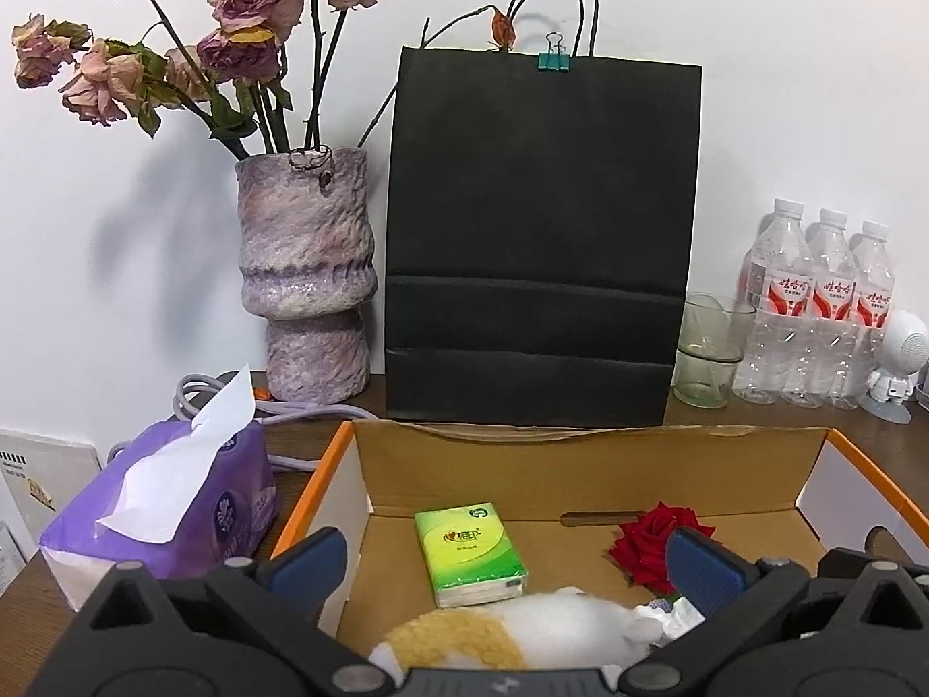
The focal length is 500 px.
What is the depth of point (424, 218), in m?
0.385
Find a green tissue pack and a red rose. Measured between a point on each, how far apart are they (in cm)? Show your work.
Green tissue pack: at (475, 565), depth ≈ 25.7 cm
Red rose: at (636, 552), depth ≈ 27.2 cm
Gap in the image plane ≈ 9.0 cm
Depth gap = 27.2 − 25.7 = 1.5 cm
Total distance = √(gap in the image plane² + depth gap²) = √(9.0² + 1.5²) = 9.1 cm
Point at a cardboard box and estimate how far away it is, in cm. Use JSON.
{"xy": [797, 495], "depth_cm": 32.8}
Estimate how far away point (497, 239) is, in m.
0.394
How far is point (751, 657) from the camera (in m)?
0.059
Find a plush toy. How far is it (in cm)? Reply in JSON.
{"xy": [569, 628], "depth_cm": 18.7}
